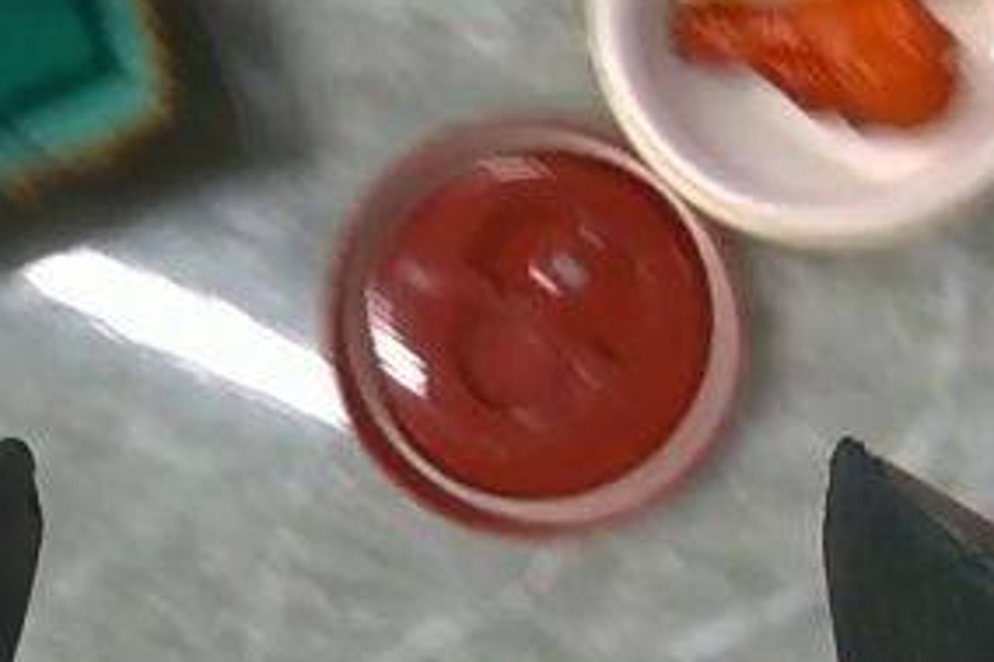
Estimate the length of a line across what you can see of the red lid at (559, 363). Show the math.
Physical size ≈ 12.1 cm
Opposite edges: (378, 182), (682, 486)
Size in pixels = √((682 − 378)² + (486 − 182)²) = 430 px
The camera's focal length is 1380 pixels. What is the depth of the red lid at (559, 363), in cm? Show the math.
Distance from the camera = focal length × physical size / size in pixels = 1380 × 12.1 / 430 = 38.8 cm
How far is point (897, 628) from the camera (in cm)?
12.2
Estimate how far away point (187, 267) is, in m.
0.42
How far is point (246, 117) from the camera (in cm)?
41.3
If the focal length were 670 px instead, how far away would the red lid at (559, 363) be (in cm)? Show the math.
Distance from the camera = focal length × physical size / size in pixels = 670 × 12.1 / 430 = 18.9 cm
